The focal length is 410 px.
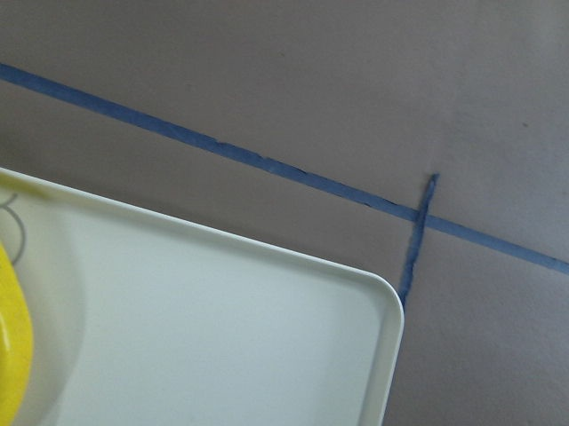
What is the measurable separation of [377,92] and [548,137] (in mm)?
171

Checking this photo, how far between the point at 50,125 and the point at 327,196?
186 mm

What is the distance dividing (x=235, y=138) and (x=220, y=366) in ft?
0.500

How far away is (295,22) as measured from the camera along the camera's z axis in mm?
305

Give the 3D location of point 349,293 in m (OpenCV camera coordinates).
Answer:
(0.047, 0.056, 0.298)

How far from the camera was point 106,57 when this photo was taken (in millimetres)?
266

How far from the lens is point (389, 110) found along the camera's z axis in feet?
1.054

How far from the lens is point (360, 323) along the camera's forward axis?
11.77 inches

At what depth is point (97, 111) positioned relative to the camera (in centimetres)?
26.2

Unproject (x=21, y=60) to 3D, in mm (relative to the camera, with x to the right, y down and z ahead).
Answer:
(-161, -95, 251)

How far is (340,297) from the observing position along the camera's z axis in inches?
11.66

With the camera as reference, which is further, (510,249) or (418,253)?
(510,249)

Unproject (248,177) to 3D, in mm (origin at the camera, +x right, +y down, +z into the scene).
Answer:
(-25, -26, 286)

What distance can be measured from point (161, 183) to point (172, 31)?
10.4 cm

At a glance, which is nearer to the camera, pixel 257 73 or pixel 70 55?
pixel 70 55

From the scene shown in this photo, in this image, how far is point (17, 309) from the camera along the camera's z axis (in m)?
0.220

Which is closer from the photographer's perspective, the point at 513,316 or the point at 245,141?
the point at 245,141

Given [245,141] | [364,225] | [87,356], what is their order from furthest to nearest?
[364,225]
[245,141]
[87,356]

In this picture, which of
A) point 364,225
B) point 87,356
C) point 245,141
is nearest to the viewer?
point 87,356

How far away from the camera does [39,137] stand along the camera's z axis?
251mm

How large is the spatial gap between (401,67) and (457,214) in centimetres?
12.5

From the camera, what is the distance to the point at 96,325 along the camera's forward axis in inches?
9.87

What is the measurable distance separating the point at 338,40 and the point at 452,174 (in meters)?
0.139
